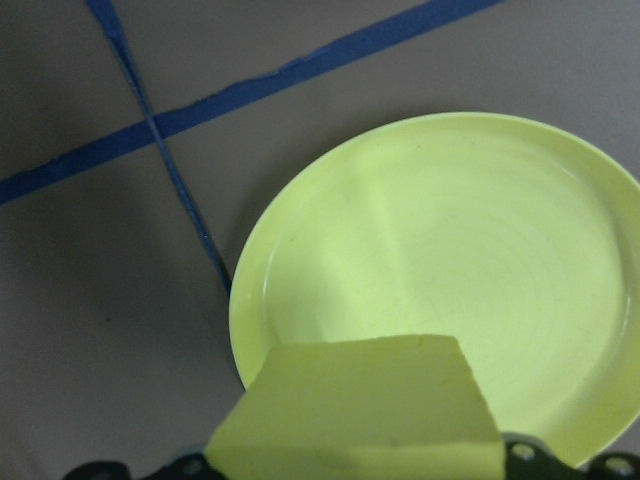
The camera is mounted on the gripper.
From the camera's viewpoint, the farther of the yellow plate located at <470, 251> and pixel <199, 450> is the yellow plate located at <470, 251>.
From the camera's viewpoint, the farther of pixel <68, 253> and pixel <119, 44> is pixel <68, 253>.
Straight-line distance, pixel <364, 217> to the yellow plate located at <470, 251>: 5.2cm.
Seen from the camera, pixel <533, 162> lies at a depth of 19.7cm.
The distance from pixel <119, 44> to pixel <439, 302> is 18.4cm.
